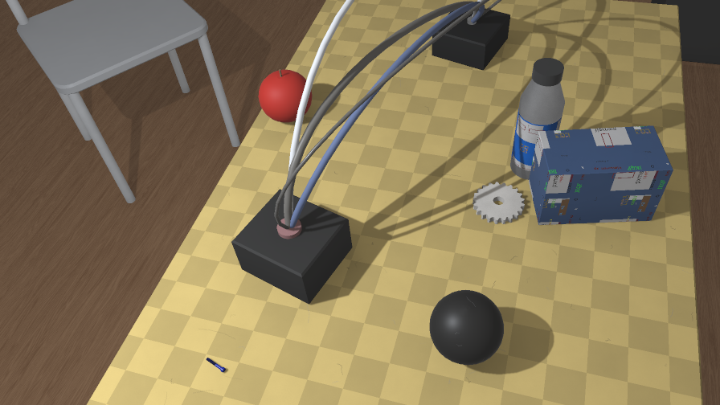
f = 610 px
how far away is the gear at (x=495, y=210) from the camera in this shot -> 26.6in.
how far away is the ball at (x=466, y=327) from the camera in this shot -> 20.7in.
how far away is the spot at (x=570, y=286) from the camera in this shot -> 24.2in.
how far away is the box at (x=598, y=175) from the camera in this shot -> 23.9in.
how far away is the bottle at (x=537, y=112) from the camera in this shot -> 25.1in.
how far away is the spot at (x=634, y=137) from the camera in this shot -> 24.9in.
